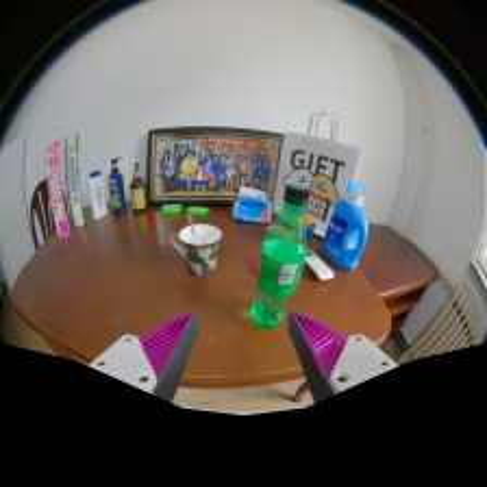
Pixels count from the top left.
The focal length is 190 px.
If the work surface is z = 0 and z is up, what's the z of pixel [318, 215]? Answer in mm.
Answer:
75 mm
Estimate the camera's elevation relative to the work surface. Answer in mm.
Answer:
293 mm
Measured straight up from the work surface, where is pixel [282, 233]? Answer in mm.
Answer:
191 mm
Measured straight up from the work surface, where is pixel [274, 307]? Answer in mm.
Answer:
66 mm
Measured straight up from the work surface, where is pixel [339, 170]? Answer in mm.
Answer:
254 mm
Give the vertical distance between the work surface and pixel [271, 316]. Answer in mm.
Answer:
40 mm
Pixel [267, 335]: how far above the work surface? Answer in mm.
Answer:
0 mm
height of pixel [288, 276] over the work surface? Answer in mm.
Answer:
135 mm
